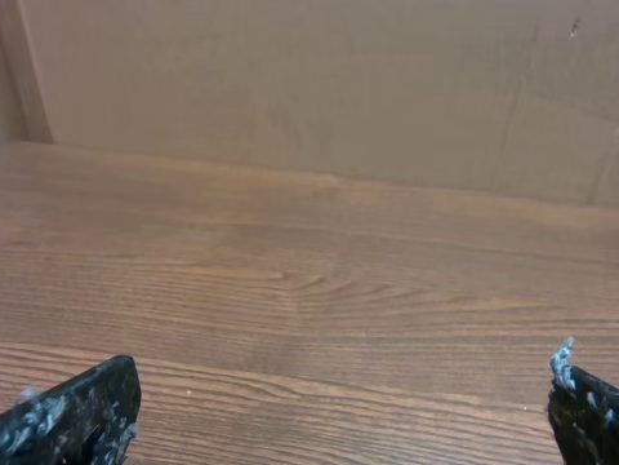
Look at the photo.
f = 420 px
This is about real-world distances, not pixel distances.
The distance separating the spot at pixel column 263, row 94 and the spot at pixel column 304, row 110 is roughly 60 mm.
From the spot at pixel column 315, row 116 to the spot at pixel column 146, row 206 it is 251 mm.
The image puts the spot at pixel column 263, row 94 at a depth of 591 mm.
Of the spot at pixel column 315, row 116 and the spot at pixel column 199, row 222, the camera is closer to the spot at pixel column 199, row 222.
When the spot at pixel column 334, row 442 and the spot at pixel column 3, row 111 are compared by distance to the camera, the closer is the spot at pixel column 334, row 442.
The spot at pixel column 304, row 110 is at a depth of 591 mm.
